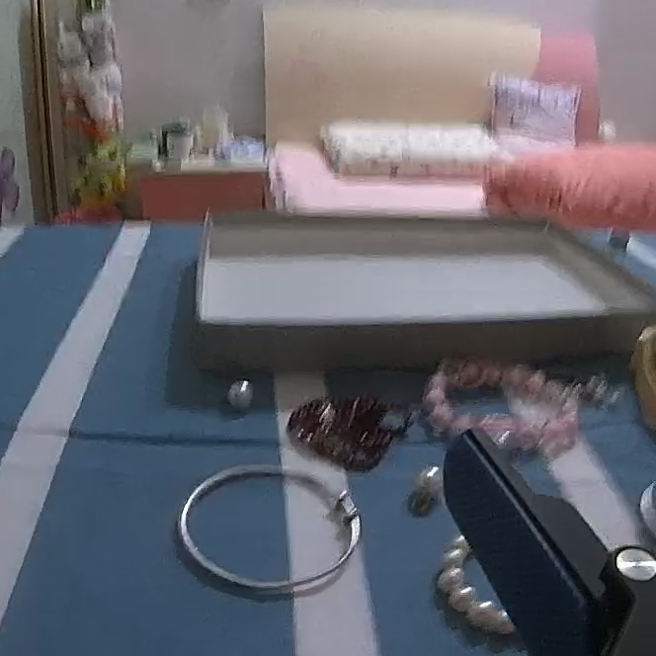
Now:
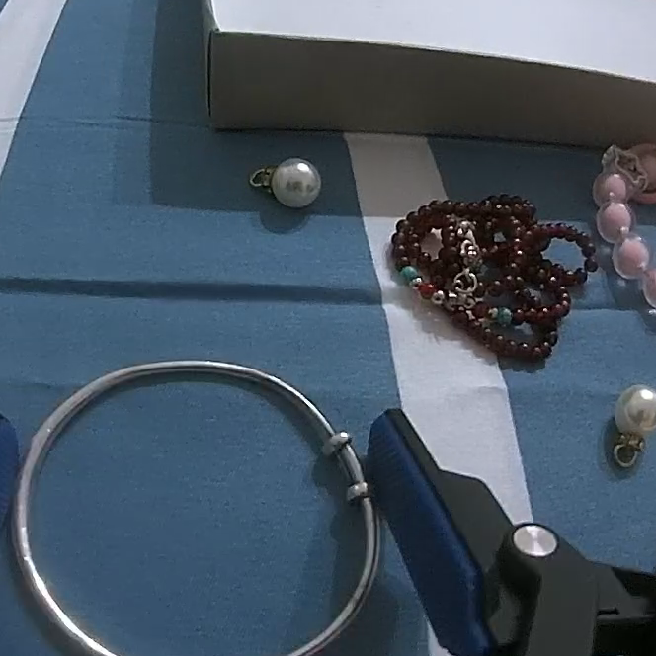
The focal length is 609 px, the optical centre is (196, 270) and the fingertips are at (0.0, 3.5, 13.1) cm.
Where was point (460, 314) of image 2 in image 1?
[322, 450]
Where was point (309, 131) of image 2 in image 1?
[253, 370]
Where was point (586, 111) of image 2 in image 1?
[438, 344]
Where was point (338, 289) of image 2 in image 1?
[257, 440]
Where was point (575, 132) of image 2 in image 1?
[430, 356]
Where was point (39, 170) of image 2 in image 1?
[106, 388]
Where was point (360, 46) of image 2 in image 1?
[284, 327]
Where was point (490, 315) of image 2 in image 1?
[338, 450]
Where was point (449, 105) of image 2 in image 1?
[331, 349]
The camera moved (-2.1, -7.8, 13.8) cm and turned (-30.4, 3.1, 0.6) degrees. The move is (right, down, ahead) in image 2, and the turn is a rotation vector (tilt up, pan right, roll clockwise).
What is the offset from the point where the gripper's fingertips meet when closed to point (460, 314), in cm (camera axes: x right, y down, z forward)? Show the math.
In image 1: (322, 450)
Lens distortion: noticeable, but triangulation still works here
With the camera's turn undone = (322, 450) rotated by (30.4, -3.1, -0.6) degrees = (286, 118)
Disparity in y = 118 - 314 = -196 px
Pixels from centre = 118 - 270 = -152 px
Depth = (focal length · move down - pixels from centre · move ahead) / disparity = (609 · (-7.8) - (-152) · 13.8) / (-196) = (-4750.2 - (-2097.6)) / (-196) = -2652.6 / (-196) = 13.5 cm
Right of the camera ≈ 6.3 cm
Down from the camera ≈ 1.1 cm
From the fingertips = (right, down, depth) - fingertips = (6.3, 1.1, 13.5) - (0.0, 3.5, 13.1) = (6.3, -2.4, 0.4) cm
Is that point where the fingertips would close? no
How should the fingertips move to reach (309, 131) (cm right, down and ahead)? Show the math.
In image 1: (253, 370)
Lens distortion: too large to triangulate
Depth by eye ≈ 18.2 cm
Right of the camera ≈ 3.5 cm
Down from the camera ≈ -4.3 cm
From the fingertips = (right, down, depth) - fingertips = (3.5, -4.3, 18.2) - (0.0, 3.5, 13.1) = (3.5, -7.8, 5.1) cm
Is that point where the fingertips would close? no
